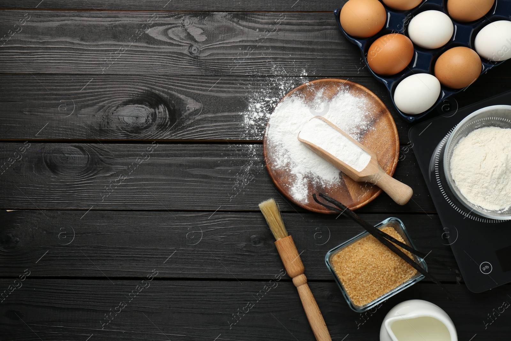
Determine the physical width of the wooden flour scoop at column 361, row 174. Use a full sentence.
Answer:
Side to side, the width of the wooden flour scoop at column 361, row 174 is about 3.5 cm.
Determine whether the round wooden plate at column 369, row 139 is wider than 8.4 cm. Reply YES or NO.
Answer:
YES
What's the biggest dimension of the wooden flour scoop at column 361, row 174? Use a full sentence.
Answer:
The overall length of the wooden flour scoop at column 361, row 174 works out to 13.9 cm.
How wide does the glass bowl with brown sugar at column 373, row 267 measure? Use a full sentence.
Answer:
In reality, the glass bowl with brown sugar at column 373, row 267 is 9.1 cm wide.
Can you estimate how long the vanilla bean pod at column 378, row 238 is? Use a full sentence.
Answer:
The longest visible dimension of the vanilla bean pod at column 378, row 238 is 17.6 cm.
Compute the norm of the vector from the vanilla bean pod at column 378, row 238 to the wooden flour scoop at column 361, row 174. Use a full sentence.
Answer:
From the vanilla bean pod at column 378, row 238 to the wooden flour scoop at column 361, row 174 it is 6.9 cm.
